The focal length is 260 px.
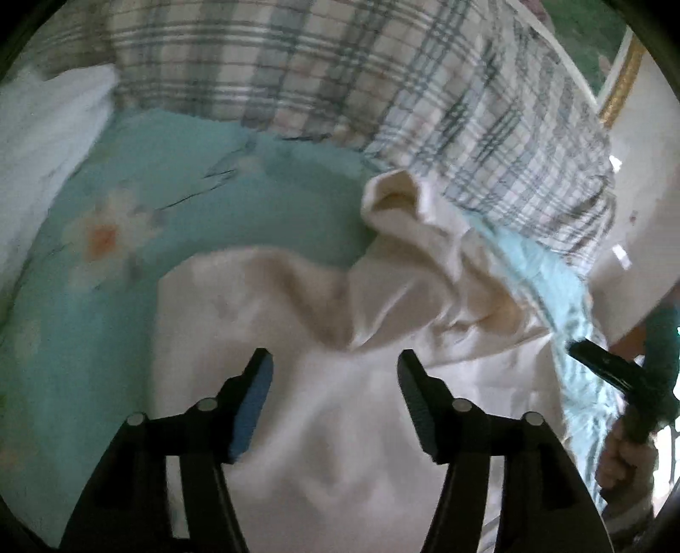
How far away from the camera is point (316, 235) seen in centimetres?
25.4

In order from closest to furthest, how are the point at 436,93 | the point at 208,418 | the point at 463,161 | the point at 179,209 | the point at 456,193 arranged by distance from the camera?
1. the point at 208,418
2. the point at 179,209
3. the point at 436,93
4. the point at 463,161
5. the point at 456,193

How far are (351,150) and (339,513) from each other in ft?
1.227

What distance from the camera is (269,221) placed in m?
0.238

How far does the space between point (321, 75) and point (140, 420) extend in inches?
12.98

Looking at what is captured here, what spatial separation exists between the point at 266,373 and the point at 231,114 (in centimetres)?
30.0

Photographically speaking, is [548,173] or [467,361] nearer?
[467,361]

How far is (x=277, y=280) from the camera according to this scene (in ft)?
0.644

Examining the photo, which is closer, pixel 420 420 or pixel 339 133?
pixel 420 420

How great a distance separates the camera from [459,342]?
27.7cm

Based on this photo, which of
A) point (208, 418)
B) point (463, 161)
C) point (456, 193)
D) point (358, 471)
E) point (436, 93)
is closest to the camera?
point (208, 418)

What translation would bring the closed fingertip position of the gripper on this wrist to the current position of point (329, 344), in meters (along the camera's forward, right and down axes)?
(0.071, -0.004, 0.010)

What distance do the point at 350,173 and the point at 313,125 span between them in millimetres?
80

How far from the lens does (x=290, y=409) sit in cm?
16.5

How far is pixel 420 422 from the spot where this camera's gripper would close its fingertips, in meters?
0.060

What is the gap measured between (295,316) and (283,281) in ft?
0.092

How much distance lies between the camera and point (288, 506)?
0.409 ft

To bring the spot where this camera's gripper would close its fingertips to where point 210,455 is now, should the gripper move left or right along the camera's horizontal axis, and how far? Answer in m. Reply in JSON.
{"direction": "left", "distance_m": 0.033}

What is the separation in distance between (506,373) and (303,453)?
27.8cm

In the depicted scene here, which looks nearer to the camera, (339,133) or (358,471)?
(358,471)

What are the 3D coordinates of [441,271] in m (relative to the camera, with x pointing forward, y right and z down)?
(0.202, 0.087, -0.013)

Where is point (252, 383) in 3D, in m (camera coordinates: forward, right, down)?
(0.089, -0.030, 0.035)

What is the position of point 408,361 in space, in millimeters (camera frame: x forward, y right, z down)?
(102, 30, 31)

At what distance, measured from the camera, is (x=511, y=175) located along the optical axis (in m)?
0.340

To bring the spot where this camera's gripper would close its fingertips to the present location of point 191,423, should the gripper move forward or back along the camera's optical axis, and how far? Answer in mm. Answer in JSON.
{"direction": "back", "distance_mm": 66}

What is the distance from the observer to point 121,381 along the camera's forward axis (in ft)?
0.412

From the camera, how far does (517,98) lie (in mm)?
233
